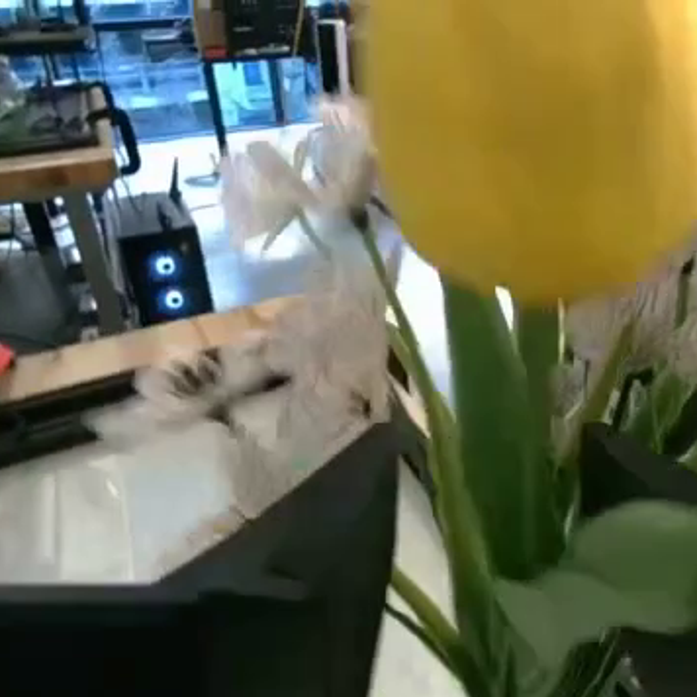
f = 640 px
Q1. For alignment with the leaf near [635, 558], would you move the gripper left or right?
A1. right

